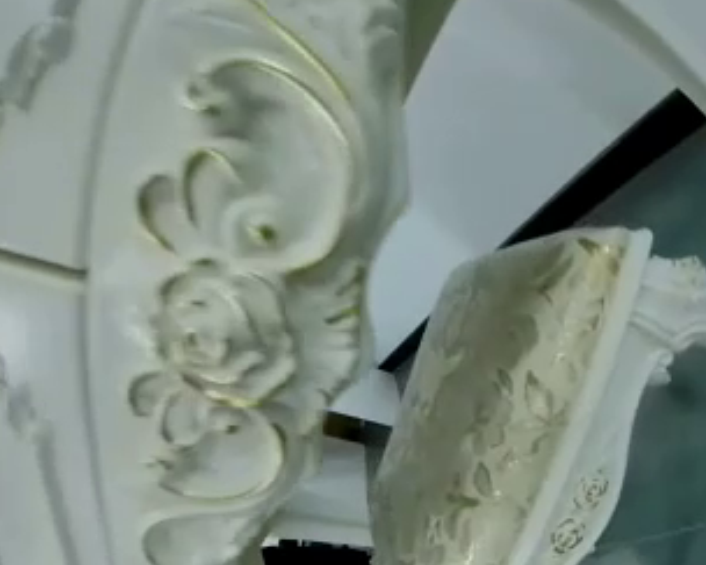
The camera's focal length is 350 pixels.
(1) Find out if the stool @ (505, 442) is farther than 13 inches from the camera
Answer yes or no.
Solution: No.
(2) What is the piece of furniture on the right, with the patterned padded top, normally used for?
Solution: Sitting on
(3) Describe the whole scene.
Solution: A tilted view shows ornate white furniture with carved scrolls and a rose, highlighted in gold, filling the left side. On the right is a white-framed seat with a shiny, leaf-patterned padded top. Behind them are pale surfaces, a dark diagonal strip and a greenish-grey area.
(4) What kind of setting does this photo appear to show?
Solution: An indoor room with ornate furniture
